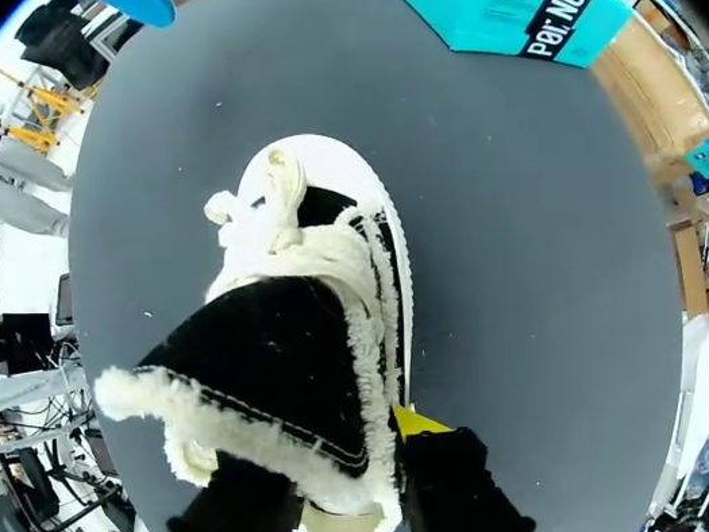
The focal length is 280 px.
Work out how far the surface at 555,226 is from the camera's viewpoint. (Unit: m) around 0.187 m
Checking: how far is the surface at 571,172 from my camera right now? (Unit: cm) around 19.4 cm
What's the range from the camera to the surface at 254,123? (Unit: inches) around 8.1 in
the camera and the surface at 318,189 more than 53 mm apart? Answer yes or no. yes
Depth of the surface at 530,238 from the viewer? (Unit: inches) around 7.3 in
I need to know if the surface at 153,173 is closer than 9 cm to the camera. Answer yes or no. no
